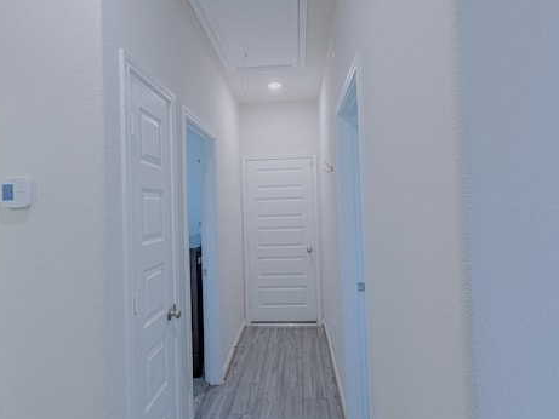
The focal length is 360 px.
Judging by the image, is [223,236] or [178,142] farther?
[223,236]

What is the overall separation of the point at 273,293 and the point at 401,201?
11.6 feet

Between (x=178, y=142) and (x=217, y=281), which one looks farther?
(x=217, y=281)

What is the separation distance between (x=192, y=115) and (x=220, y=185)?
996 millimetres

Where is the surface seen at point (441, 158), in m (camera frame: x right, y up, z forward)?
(0.33, 0.10, 0.71)

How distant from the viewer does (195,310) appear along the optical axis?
125 inches

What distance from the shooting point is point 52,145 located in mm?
1279

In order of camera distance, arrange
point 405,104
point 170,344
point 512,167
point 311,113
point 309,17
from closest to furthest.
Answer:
1. point 512,167
2. point 405,104
3. point 170,344
4. point 309,17
5. point 311,113

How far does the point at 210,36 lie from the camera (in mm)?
2553

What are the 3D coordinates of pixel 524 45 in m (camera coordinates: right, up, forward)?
(0.44, 0.30, 0.63)

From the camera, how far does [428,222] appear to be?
0.79 metres

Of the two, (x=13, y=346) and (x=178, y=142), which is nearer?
(x=13, y=346)

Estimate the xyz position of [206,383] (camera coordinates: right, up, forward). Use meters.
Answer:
(-0.61, -1.45, 3.02)

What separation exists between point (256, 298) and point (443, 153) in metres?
3.88

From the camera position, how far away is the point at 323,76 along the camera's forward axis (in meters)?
3.36

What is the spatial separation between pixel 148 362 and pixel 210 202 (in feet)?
5.24

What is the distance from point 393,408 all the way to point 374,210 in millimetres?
658

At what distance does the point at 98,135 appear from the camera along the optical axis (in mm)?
1267

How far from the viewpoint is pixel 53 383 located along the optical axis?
4.20 ft

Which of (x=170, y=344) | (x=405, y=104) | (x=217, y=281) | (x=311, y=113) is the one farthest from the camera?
(x=311, y=113)

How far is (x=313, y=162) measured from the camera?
14.0ft

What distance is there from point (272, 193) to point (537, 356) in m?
3.75

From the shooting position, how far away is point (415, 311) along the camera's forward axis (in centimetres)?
91
